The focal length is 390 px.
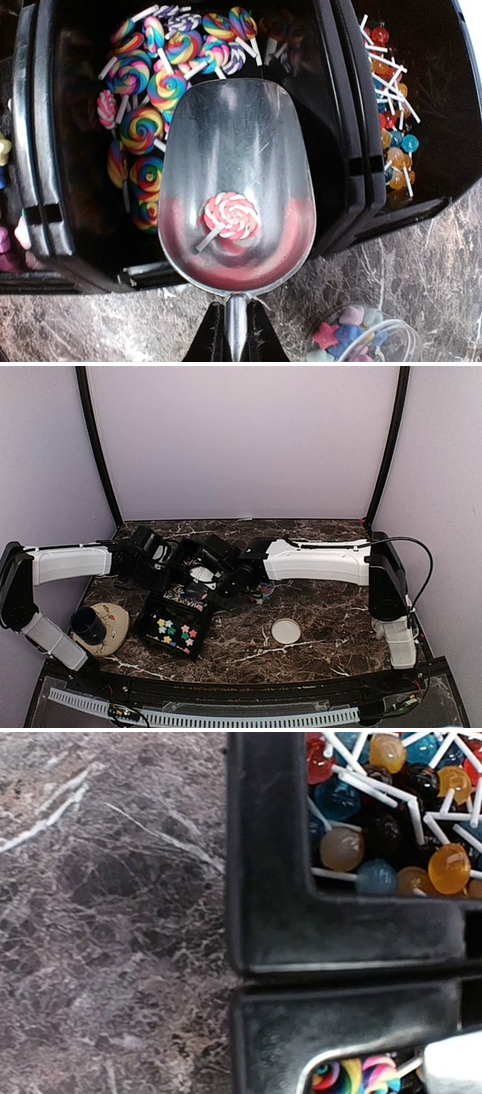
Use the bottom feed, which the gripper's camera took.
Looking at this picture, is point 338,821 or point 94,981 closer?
point 338,821

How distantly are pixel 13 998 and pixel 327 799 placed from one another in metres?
0.16

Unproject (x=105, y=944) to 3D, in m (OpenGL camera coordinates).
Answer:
(-0.060, -0.014, -0.163)

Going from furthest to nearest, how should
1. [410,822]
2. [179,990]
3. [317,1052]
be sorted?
[179,990]
[410,822]
[317,1052]

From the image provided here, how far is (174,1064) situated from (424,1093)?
10.3 centimetres

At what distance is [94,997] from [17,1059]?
0.183 ft

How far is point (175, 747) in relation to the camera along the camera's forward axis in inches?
6.79

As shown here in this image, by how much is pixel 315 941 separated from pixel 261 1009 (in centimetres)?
1.1

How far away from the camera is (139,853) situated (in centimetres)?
16.7

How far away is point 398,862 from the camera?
12.1cm

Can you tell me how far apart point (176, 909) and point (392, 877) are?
90mm

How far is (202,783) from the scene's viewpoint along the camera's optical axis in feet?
0.56

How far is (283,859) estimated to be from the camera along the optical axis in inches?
1.92

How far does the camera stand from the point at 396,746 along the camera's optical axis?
4.71 inches

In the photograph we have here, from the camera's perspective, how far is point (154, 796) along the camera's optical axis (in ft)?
0.56

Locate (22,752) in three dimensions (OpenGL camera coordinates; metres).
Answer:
(-0.119, 0.087, -0.176)

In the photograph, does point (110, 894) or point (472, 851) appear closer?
point (472, 851)

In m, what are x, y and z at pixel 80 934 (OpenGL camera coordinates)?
(-0.072, -0.009, -0.164)

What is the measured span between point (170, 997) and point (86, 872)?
0.07 meters

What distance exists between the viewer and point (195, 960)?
161 mm

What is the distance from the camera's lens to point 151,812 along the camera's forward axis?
0.555 ft

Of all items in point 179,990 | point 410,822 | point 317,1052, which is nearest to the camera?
point 317,1052

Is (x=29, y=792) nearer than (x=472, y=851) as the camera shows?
No
